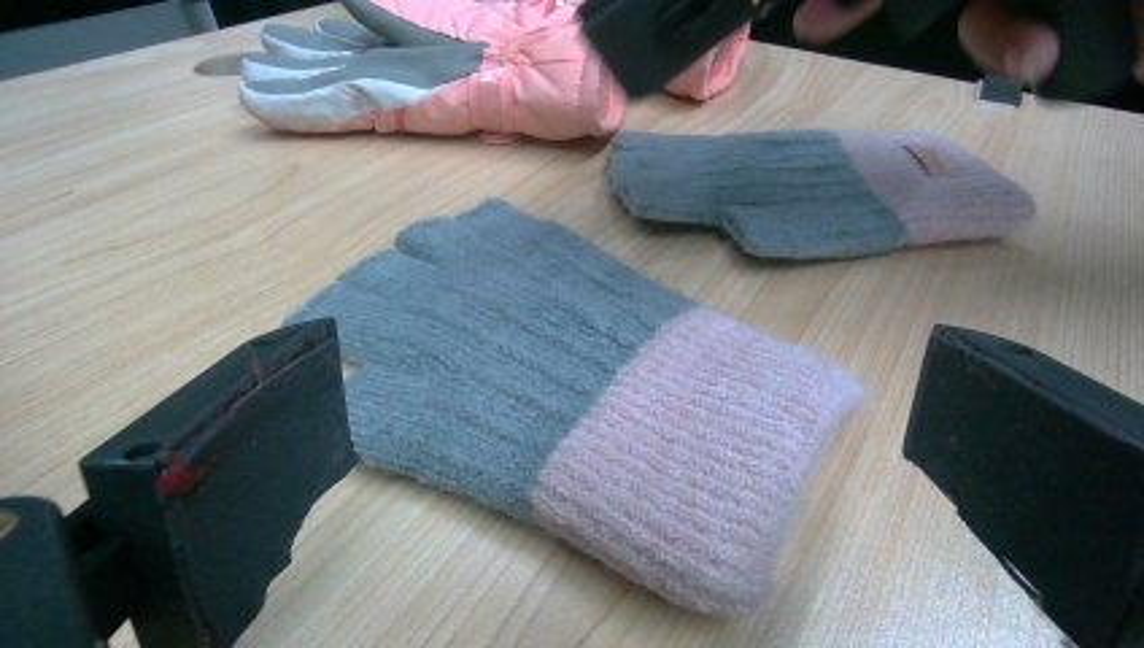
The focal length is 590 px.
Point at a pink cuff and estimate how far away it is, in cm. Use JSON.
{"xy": [694, 457], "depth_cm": 13.1}
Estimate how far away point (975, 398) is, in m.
0.077
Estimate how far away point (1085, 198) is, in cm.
25.6
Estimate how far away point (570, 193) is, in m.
0.256
